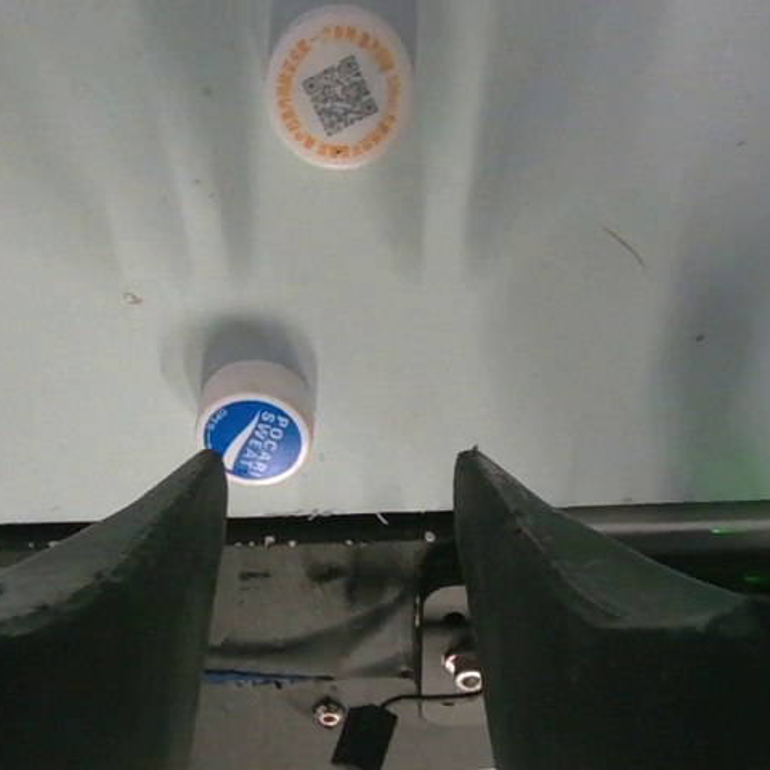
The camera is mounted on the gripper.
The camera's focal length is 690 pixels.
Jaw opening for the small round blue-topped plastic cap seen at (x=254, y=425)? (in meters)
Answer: approximately 0.028 meters
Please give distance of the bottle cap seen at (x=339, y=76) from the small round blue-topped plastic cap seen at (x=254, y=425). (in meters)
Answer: approximately 0.082 meters
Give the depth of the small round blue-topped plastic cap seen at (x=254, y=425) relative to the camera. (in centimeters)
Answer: approximately 17.0 centimeters
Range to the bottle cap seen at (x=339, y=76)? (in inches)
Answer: approximately 5.2 inches
